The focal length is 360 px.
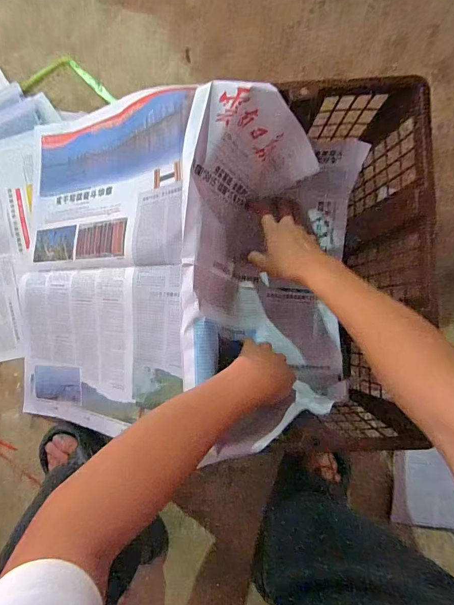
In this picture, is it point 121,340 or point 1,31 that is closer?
point 121,340

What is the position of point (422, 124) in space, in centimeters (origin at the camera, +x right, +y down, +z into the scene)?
(23.1, -21.3, 49.4)

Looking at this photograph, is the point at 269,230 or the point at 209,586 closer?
the point at 269,230

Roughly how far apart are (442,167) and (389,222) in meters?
0.244

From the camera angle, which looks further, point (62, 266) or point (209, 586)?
point (209, 586)

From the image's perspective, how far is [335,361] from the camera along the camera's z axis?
2.095 ft

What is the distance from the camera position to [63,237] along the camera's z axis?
1.942 ft

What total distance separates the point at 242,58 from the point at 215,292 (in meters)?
0.449

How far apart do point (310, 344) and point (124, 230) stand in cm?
36.3

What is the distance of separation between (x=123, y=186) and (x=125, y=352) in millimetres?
256

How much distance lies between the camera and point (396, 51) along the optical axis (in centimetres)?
71.4

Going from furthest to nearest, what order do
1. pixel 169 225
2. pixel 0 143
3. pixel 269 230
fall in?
pixel 0 143 → pixel 269 230 → pixel 169 225

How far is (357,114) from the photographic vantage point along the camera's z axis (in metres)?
0.544

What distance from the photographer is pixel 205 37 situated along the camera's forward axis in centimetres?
68.3

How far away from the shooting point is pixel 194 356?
45.1 cm

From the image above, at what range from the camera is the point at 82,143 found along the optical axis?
0.609 m

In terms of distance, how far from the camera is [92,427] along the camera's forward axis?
578 mm

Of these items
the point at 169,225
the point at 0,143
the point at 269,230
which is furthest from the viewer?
the point at 0,143

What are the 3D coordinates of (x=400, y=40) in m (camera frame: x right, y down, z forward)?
(0.292, -0.456, 0.715)

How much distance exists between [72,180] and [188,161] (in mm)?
266

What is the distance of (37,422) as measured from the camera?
2.066 feet

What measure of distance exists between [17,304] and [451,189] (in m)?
0.798

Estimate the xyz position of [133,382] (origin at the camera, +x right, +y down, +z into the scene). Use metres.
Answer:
(-0.149, 0.126, 0.540)
